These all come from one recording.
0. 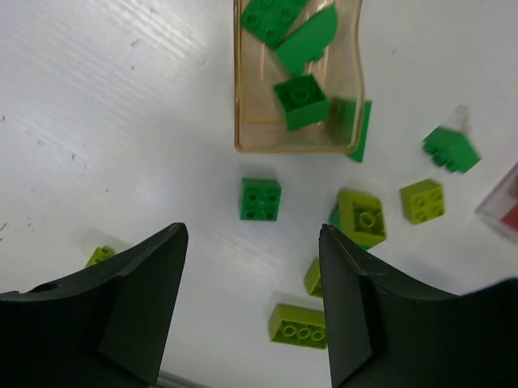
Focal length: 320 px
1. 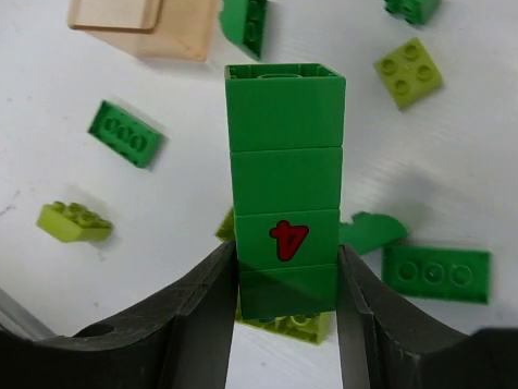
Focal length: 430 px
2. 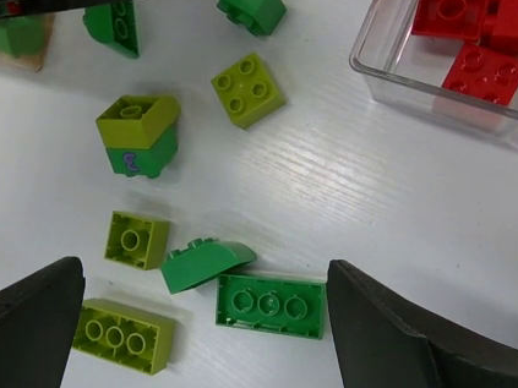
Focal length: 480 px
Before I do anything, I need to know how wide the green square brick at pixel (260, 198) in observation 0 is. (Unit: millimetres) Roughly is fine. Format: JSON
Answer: {"result_mm": 32}
